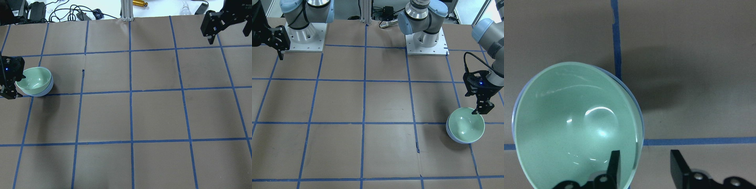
Aligning the TCP with the green bowl seen at <574, 125> requires a shift to the left.
In the gripper's forward direction, the gap from the tips to the green bowl seen at <574, 125> measures 10.0 centimetres.
